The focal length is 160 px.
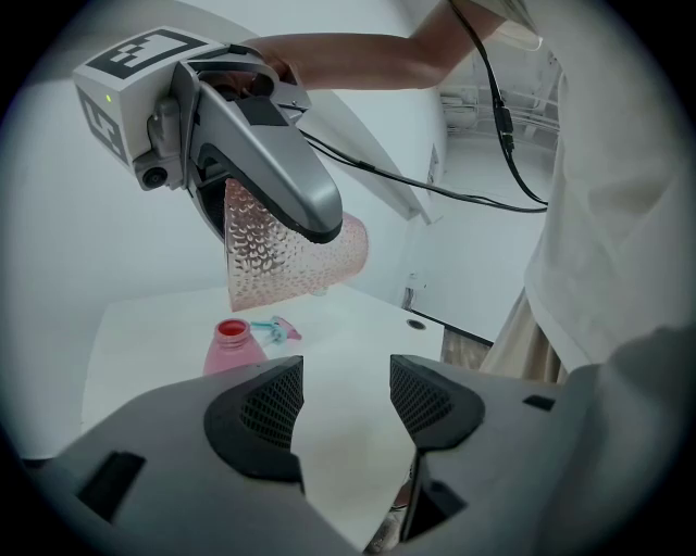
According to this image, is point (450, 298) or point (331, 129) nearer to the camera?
point (331, 129)

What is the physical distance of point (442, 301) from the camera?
7.878 feet

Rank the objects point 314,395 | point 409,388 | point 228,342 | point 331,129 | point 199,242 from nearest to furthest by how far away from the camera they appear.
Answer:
1. point 409,388
2. point 228,342
3. point 314,395
4. point 199,242
5. point 331,129

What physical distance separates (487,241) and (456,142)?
5.854 ft

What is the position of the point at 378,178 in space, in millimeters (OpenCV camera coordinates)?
(214, -743, 1117)

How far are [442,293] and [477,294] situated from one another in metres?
0.56

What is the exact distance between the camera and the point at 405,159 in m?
1.01

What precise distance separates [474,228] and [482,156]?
126.2 cm

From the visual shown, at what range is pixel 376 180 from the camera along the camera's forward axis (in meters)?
1.10

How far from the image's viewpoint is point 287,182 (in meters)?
0.06

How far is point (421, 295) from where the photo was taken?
2555 mm

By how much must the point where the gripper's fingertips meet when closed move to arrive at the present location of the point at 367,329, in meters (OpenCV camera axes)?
(0.038, 0.094, 0.332)

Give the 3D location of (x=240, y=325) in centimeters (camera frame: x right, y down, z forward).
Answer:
(-9.0, 4.0, 11.7)

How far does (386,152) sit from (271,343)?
104.4 cm

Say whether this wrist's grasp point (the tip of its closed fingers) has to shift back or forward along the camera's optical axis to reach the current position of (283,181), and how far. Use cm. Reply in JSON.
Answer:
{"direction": "back", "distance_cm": 4.9}

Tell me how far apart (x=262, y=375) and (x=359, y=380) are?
0.827 feet

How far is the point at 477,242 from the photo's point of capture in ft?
6.81

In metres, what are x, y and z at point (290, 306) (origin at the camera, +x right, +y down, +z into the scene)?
(-0.176, 0.089, 0.464)

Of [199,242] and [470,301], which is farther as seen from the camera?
[470,301]

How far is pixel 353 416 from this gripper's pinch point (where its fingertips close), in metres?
0.17

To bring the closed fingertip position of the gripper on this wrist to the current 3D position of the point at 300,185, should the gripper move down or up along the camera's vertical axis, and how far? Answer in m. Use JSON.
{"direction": "up", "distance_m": 0.094}

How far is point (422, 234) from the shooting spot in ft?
8.11

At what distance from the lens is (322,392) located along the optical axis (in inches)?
8.77

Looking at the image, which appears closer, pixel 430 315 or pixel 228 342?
pixel 228 342

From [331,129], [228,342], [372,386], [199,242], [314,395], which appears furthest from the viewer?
[331,129]

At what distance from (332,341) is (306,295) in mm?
247

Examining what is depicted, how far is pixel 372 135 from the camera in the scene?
65.1 cm
